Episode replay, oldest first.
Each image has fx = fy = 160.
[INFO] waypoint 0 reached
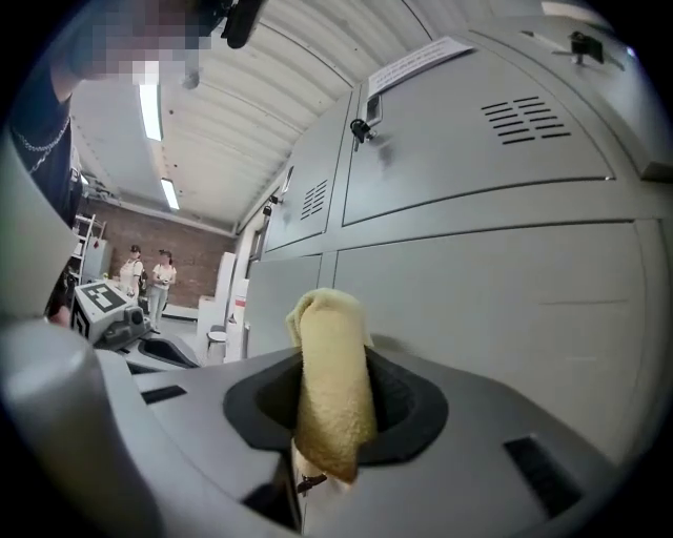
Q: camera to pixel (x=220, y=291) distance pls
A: About 332.1 centimetres from the camera.
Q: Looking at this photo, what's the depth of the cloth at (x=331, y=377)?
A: Close to 7.4 centimetres.
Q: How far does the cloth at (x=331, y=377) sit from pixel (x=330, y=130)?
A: My estimate is 43.1 centimetres.
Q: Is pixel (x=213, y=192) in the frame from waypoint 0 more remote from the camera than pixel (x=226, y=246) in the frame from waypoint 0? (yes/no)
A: no
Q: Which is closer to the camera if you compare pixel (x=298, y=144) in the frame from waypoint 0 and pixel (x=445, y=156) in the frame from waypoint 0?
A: Looks like pixel (x=445, y=156) in the frame from waypoint 0.
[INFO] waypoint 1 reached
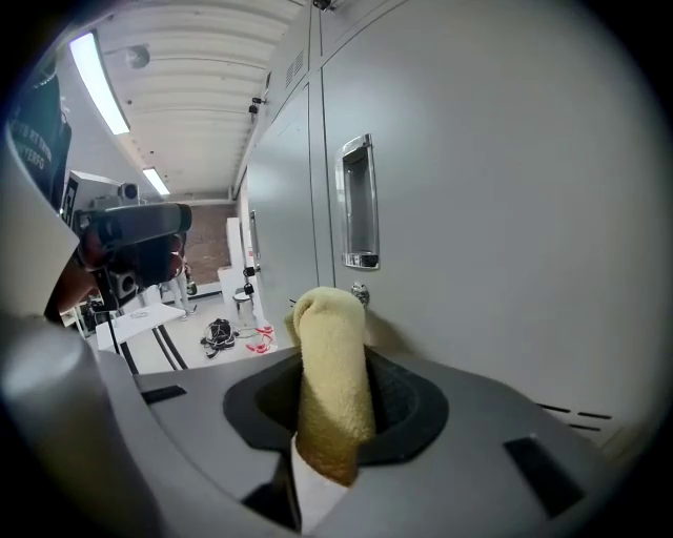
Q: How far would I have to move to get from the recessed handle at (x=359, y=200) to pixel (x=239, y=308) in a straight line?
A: approx 315.4 centimetres
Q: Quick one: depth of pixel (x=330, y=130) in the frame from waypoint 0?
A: It's about 29.7 centimetres away.
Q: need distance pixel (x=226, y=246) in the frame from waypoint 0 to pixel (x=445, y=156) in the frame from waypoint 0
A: Close to 556.8 centimetres.
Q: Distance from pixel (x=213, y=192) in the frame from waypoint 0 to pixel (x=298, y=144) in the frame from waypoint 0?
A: roughly 347.2 centimetres
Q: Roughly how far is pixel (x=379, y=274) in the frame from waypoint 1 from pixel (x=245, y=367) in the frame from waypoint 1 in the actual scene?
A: Close to 10.2 centimetres.
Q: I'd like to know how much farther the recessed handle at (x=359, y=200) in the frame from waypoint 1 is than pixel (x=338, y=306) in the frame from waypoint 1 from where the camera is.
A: The recessed handle at (x=359, y=200) in the frame from waypoint 1 is farther by 2.6 centimetres.
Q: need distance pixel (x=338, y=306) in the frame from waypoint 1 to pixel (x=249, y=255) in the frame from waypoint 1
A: Close to 432.3 centimetres.
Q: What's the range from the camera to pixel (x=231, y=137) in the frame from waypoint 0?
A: 141.6 centimetres.
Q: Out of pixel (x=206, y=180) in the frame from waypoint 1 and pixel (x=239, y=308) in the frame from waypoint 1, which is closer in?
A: The closer one is pixel (x=239, y=308) in the frame from waypoint 1.
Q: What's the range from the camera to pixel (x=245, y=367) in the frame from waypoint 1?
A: Depth: 6.1 centimetres.
